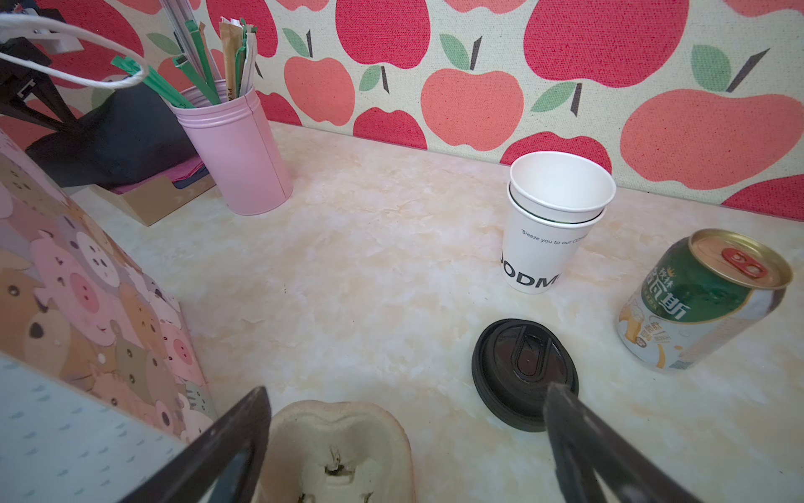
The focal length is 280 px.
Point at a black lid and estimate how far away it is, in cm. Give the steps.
Pixel: (520, 359)
Edge pixels: (488, 407), (555, 336)
Size in pixels = √((555 − 488)² + (407 − 336)²) = 98 px
Actual size ≈ 8.5 cm
Distance = focal length × actual size ÷ size in pixels = 280 × 8.5 ÷ 98 = 24.3 cm
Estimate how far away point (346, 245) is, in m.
0.393
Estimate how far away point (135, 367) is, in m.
0.174
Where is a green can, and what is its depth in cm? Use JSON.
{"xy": [716, 283], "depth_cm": 19.4}
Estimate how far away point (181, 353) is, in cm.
25.5
